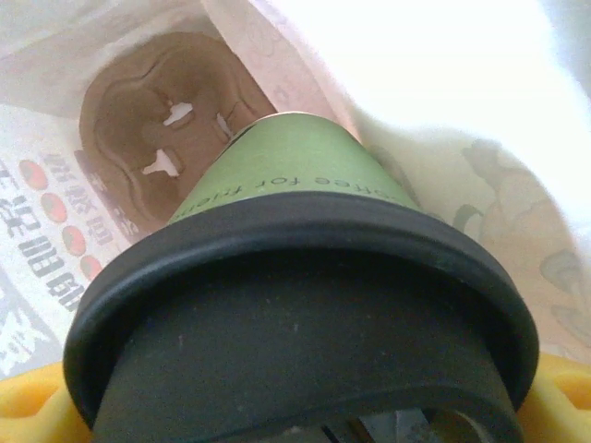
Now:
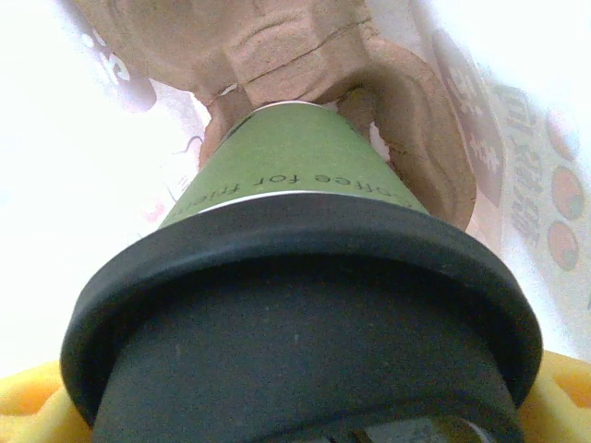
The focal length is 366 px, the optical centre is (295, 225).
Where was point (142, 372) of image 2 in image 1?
on the gripper
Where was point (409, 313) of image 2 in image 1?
on the gripper
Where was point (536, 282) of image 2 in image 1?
hidden
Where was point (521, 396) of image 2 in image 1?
on the gripper
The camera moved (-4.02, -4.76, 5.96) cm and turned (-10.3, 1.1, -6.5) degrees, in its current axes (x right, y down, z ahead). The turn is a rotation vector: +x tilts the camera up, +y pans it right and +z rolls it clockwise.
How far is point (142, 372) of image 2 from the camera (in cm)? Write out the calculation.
Same point in image 1: it moves with the camera, so can't triangulate
Estimated depth ≈ 5.6 cm
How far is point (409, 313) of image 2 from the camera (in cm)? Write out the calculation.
Same point in image 1: it moves with the camera, so can't triangulate
Estimated depth ≈ 5.8 cm
